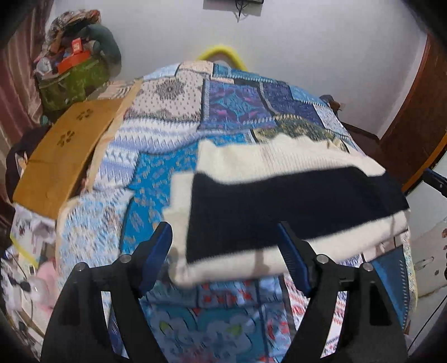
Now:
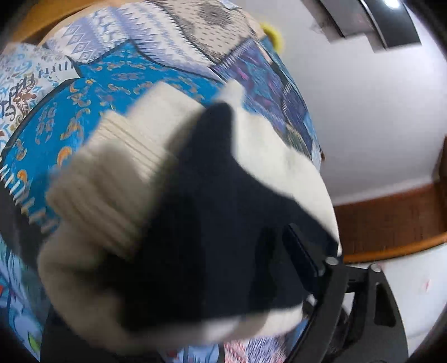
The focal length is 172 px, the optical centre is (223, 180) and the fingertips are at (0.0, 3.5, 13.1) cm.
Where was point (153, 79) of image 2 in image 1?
[173, 165]
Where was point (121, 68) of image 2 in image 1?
[150, 172]
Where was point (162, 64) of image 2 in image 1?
[171, 151]
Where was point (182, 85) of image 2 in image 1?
[189, 156]
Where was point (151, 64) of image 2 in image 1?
[165, 157]
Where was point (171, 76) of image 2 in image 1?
[181, 155]
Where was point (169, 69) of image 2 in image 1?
[177, 152]
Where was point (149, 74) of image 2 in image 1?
[168, 163]
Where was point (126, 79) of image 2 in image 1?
[159, 175]
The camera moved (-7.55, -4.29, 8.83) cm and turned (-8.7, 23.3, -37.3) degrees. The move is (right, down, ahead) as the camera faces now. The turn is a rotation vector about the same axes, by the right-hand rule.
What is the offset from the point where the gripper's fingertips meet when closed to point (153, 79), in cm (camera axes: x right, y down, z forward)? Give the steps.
Match in image 1: (173, 165)
Lens distortion: too large to triangulate
Depth ≈ 18.1 cm
Right of the camera ≈ -9.1 cm
Down from the camera ≈ -13.0 cm
Offset = (right, down, depth) - fingertips = (-9.1, -13.0, 18.1) - (0.0, 3.5, 13.1) = (-9.1, -16.5, 5.0) cm
Between the fingers? no
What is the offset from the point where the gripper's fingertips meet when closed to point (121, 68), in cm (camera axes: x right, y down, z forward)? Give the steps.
Match in image 1: (150, 172)
Lens distortion: too large to triangulate
Depth ≈ 16.2 cm
Right of the camera ≈ -13.7 cm
Down from the camera ≈ -14.9 cm
Offset = (right, down, depth) - fingertips = (-13.7, -14.9, 16.2) - (0.0, 3.5, 13.1) = (-13.7, -18.4, 3.1) cm
Between the fingers? no
